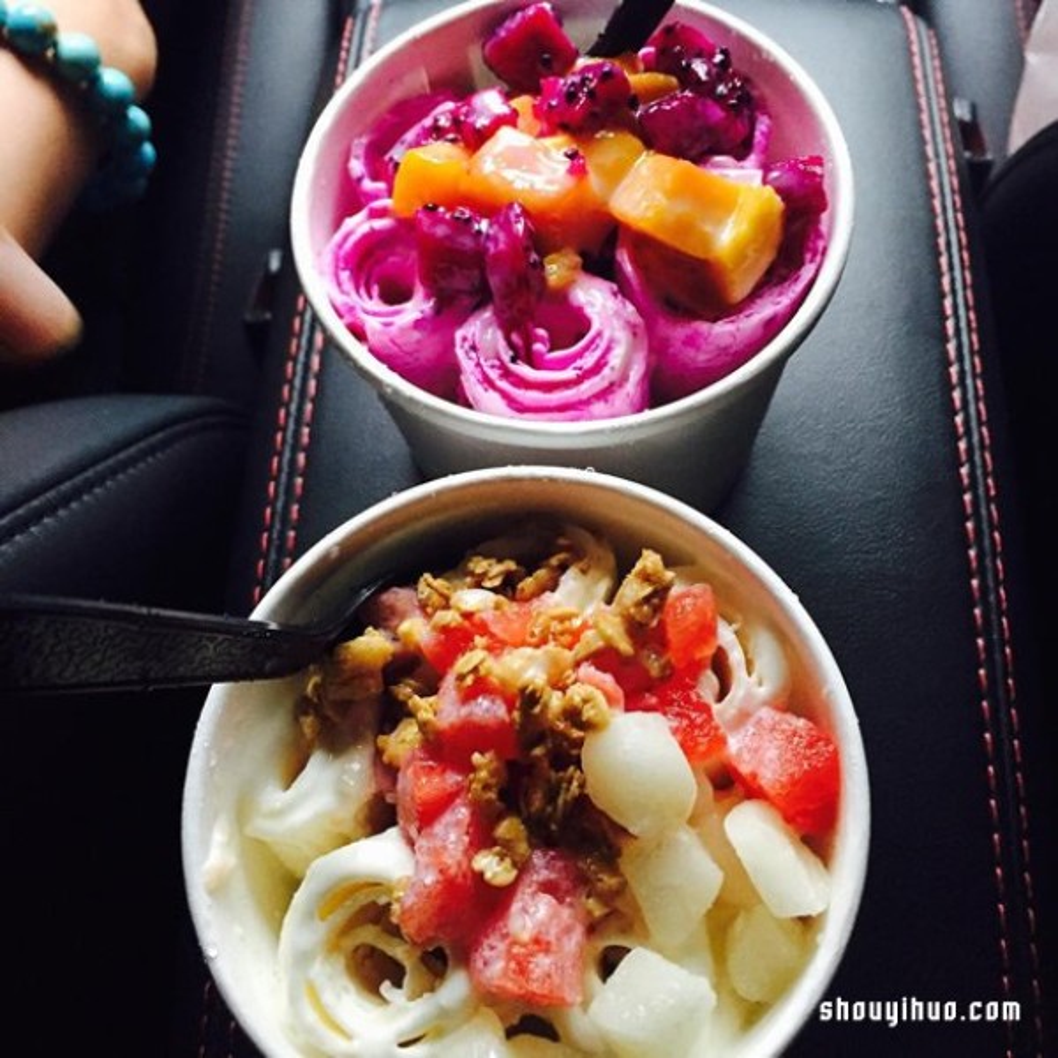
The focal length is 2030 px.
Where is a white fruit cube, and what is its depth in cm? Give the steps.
Location: (639, 774)
Endpoints: (610, 720), (670, 829)
Span in pixels = √((670 - 610)² + (829 - 720)²) = 124 px
Actual span ≈ 2.0 cm
Distance from the camera = focal length × actual span / span in pixels = 2030 × 2.0 / 124 = 32.7 cm
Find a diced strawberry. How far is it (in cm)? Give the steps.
Location: (535, 937)
Endpoints: (517, 1000), (559, 852)
Span in pixels = √((559 - 517)² + (1000 - 852)²) = 154 px
Actual span ≈ 2.4 cm
Distance from the camera = focal length × actual span / span in pixels = 2030 × 2.4 / 154 = 31.6 cm
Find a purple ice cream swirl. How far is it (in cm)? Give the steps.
Location: (727, 332)
Endpoints: (651, 353), (826, 247)
Span in pixels = √((826 - 651)² + (353 - 247)²) = 205 px
Actual span ≈ 3.7 cm
Distance from the camera = focal length × actual span / span in pixels = 2030 × 3.7 / 205 = 36.6 cm
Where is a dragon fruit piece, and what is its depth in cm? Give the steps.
Location: (514, 274)
Endpoints: (508, 205), (521, 355)
Span in pixels = √((521 - 508)² + (355 - 205)²) = 151 px
Actual span ≈ 2.7 cm
Distance from the camera = focal length × actual span / span in pixels = 2030 × 2.7 / 151 = 36.3 cm
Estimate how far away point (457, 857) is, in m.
0.33
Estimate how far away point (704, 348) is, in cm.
36.9
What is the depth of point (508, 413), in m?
0.36
